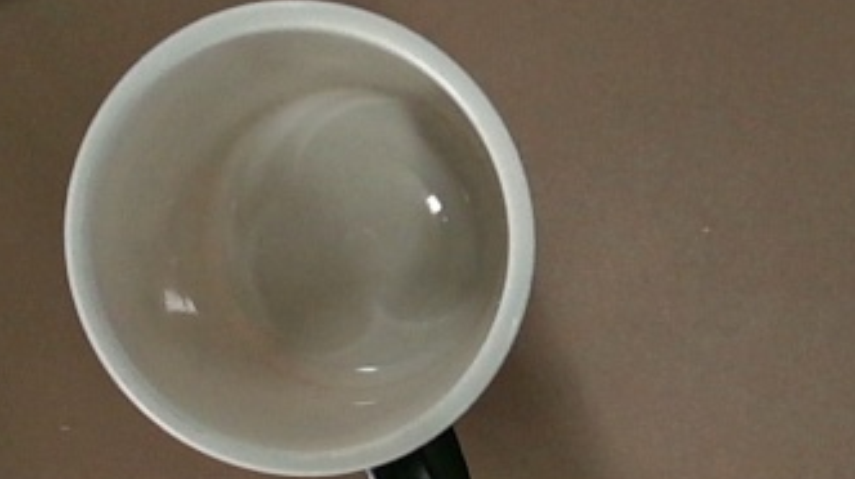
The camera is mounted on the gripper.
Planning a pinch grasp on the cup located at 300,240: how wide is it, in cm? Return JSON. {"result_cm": 9.8}
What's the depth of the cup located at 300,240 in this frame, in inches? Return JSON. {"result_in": 11.3}
